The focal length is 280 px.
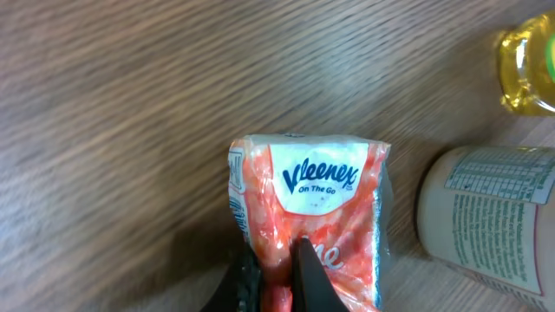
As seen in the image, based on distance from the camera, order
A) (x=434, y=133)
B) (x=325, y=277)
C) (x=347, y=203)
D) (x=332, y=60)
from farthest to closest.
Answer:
1. (x=434, y=133)
2. (x=332, y=60)
3. (x=347, y=203)
4. (x=325, y=277)

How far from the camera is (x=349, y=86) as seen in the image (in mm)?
122

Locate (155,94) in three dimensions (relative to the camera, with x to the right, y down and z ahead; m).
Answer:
(-0.039, -0.020, 0.090)

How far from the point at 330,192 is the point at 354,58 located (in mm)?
64

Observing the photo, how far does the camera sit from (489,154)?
12.5 cm

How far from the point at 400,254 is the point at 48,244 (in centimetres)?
14.4

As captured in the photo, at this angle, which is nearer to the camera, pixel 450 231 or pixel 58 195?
pixel 58 195

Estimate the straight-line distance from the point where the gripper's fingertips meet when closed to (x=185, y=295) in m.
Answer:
0.035

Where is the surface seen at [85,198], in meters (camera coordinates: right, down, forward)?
(-0.058, 0.013, 0.084)

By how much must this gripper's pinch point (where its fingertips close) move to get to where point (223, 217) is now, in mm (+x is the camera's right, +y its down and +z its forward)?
(-19, -12, 7)

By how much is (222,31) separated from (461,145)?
0.465ft

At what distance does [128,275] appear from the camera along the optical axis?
9.0 centimetres

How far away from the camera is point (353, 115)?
0.405 feet

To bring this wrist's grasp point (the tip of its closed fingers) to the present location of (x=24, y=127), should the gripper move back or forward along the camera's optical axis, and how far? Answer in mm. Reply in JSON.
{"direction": "back", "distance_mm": 19}

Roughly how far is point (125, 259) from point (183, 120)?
0.048m

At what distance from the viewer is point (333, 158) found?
3.47 inches

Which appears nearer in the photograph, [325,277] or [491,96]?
[325,277]

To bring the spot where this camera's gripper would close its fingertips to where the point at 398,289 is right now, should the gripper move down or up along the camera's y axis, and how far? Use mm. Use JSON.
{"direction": "down", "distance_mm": 34}

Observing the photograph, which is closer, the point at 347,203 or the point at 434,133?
the point at 347,203

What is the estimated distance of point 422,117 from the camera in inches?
5.60

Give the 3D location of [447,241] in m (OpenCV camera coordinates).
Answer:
(0.076, 0.038, 0.126)

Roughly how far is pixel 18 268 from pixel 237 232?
0.207 feet

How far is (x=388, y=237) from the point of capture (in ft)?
0.452

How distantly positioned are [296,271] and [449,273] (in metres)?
0.133

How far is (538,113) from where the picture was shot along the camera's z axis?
16.9 cm

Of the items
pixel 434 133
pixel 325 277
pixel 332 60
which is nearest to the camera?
pixel 325 277

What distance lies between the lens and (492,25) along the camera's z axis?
162 millimetres
